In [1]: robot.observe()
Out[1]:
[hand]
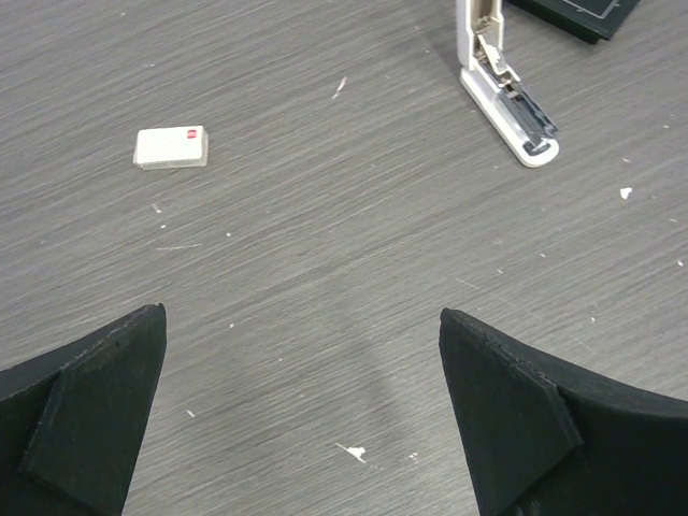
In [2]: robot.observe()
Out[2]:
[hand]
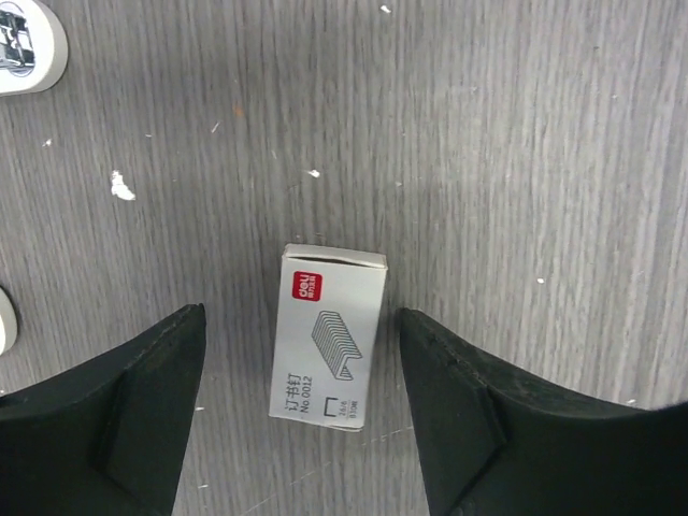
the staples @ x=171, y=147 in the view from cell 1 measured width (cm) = 3.4
